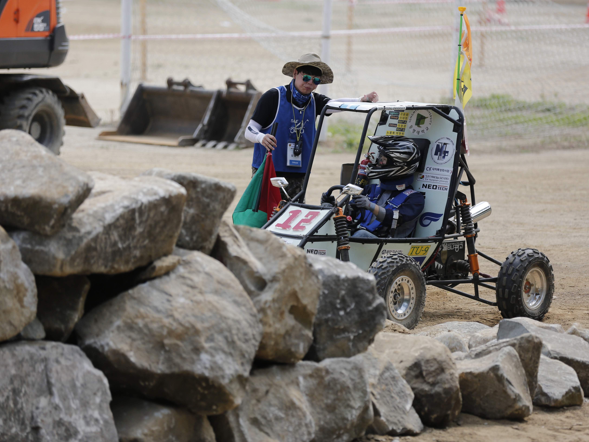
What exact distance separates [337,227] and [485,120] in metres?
26.0

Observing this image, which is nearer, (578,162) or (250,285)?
(250,285)

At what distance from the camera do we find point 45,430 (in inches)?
245

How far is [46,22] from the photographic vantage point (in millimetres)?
24657

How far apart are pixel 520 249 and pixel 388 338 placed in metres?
4.34

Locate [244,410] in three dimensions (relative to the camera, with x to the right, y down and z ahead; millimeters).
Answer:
(-226, 845, 7245)

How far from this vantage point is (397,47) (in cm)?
6708

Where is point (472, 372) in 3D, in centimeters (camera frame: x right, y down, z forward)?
(96, 82, 874)

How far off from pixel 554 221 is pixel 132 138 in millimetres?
12323

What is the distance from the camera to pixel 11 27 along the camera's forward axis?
76.8 ft

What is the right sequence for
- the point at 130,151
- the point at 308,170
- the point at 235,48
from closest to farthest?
1. the point at 308,170
2. the point at 130,151
3. the point at 235,48

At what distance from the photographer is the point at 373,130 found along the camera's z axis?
3329 centimetres

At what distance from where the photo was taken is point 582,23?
61.7 meters

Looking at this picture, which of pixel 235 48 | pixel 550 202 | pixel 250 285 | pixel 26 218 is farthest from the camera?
pixel 235 48

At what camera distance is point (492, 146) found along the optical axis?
33.1 meters

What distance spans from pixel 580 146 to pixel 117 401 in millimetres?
26678

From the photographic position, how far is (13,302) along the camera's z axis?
627 centimetres

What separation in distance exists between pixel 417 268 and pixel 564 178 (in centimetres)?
1491

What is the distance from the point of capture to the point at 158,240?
6943 mm

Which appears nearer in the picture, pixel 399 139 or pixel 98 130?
pixel 399 139

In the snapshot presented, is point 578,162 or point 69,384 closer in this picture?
point 69,384

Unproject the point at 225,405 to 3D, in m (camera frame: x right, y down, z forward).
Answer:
(-0.29, 0.78, 6.83)

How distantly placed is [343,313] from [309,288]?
0.42m
